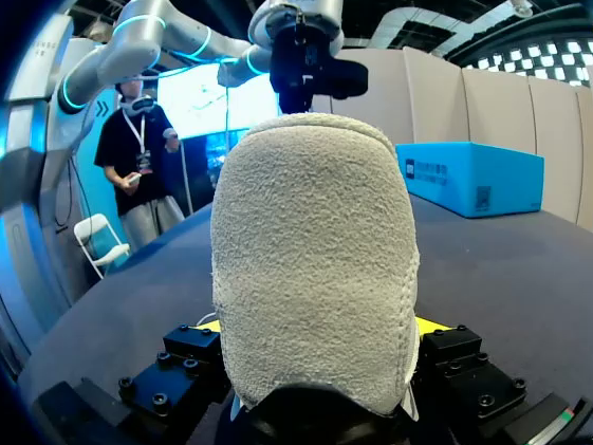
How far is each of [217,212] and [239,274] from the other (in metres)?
0.022

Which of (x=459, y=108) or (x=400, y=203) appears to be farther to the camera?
(x=459, y=108)

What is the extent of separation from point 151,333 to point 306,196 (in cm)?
18.9

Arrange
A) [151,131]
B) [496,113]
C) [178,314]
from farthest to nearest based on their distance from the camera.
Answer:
[496,113] > [151,131] > [178,314]

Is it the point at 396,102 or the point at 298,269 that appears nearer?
the point at 298,269

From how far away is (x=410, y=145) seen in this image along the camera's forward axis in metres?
0.522

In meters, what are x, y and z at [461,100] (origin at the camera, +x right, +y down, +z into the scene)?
(1.566, -1.254, 1.503)

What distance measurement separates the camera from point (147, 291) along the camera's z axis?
0.719ft

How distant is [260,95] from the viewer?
1.673 metres

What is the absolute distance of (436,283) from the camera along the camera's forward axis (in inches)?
6.68

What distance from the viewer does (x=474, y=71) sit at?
129.7cm

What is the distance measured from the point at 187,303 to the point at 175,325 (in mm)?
33

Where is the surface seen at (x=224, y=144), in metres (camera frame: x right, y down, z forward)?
(-0.728, -0.777, 2.045)

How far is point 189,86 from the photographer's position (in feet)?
4.780

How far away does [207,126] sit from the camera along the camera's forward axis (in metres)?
1.615

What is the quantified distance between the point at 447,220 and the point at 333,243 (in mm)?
365

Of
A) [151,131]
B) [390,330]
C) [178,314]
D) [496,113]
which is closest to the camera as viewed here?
[390,330]

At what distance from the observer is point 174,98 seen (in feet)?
4.768

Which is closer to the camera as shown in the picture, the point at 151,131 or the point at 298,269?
the point at 298,269

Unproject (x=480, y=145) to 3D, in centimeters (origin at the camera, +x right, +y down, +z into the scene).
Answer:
(31.9, -14.6, 27.7)

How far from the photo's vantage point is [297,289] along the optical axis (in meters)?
0.059

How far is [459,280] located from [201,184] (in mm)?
2133

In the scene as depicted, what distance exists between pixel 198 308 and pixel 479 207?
18.27 inches
